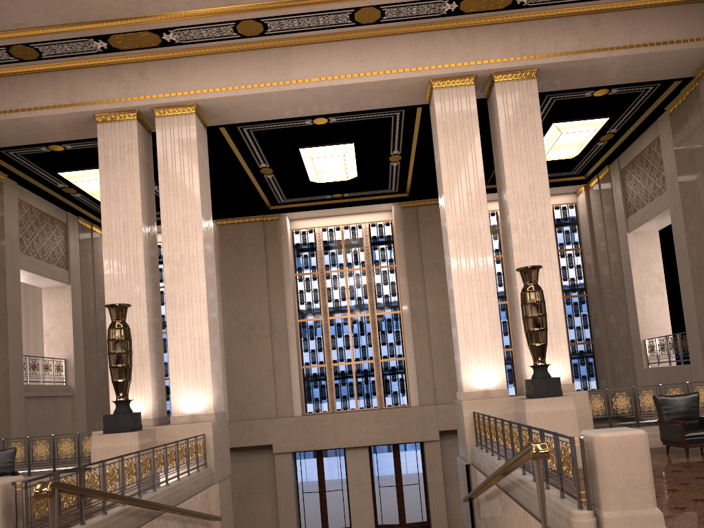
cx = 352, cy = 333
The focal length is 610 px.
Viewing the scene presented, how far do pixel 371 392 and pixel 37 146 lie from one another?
10.1 m

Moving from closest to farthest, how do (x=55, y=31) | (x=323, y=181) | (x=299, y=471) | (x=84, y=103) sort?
(x=55, y=31) → (x=84, y=103) → (x=323, y=181) → (x=299, y=471)

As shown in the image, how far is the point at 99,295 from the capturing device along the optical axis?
16556 millimetres

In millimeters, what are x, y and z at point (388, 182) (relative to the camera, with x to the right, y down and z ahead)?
(948, -3890, 15604)

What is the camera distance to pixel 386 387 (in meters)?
17.1

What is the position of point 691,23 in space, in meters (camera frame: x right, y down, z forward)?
(5.56, -5.08, 9.91)

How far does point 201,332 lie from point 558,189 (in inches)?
451

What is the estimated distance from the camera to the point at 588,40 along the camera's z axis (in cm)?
997

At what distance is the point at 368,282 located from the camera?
1737cm

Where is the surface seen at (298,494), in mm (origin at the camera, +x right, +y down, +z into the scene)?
(-1475, 4402, 16549)

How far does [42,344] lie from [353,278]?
367 inches

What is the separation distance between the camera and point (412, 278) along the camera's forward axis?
16.7 metres

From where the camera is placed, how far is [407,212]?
55.4 feet

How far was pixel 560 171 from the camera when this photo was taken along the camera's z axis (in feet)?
52.1

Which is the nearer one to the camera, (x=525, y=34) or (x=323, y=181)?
(x=525, y=34)

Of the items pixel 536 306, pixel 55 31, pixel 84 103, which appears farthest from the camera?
pixel 84 103

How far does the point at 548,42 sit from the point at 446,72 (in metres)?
1.74

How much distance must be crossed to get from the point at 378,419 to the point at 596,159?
8618 mm

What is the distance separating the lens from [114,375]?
28.2ft

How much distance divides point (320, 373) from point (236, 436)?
114 inches

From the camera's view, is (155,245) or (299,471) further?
(299,471)

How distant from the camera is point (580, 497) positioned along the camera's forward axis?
450cm

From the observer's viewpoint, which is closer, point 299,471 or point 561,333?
point 561,333
